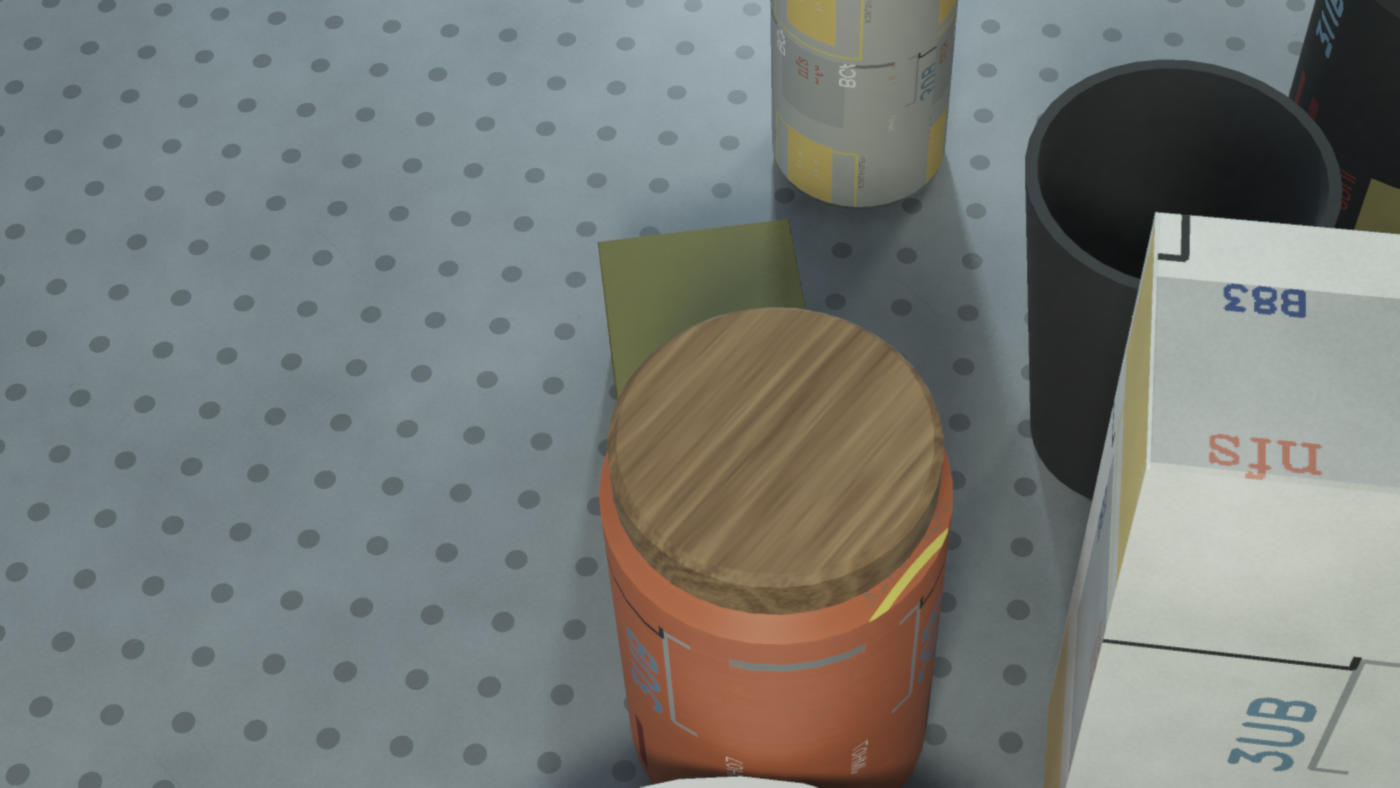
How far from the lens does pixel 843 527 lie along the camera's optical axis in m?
0.427

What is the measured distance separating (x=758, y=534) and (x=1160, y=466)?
0.322 feet

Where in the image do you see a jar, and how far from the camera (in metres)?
(777,551), 0.424 metres

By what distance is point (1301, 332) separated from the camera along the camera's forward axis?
36.9 centimetres

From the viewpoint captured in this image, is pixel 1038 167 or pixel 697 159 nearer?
pixel 1038 167

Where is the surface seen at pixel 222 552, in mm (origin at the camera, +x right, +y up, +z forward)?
(-131, -43, 582)

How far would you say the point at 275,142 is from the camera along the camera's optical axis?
667 millimetres

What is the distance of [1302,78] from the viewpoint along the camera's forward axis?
0.615 metres

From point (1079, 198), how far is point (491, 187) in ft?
0.631

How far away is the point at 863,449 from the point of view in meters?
0.437

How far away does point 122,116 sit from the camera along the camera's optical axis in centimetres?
67.6

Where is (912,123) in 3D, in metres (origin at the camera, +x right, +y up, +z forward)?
(0.061, 0.078, 0.612)

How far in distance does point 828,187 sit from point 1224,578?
0.276 meters

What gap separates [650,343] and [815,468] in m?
0.126

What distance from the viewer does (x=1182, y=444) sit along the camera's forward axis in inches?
14.03

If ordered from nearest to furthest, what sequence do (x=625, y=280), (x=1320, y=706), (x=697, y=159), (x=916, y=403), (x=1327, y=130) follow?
(x=1320, y=706) → (x=916, y=403) → (x=625, y=280) → (x=1327, y=130) → (x=697, y=159)

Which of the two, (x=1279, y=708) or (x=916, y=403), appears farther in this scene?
(x=916, y=403)

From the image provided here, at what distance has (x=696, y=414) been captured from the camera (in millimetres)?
444
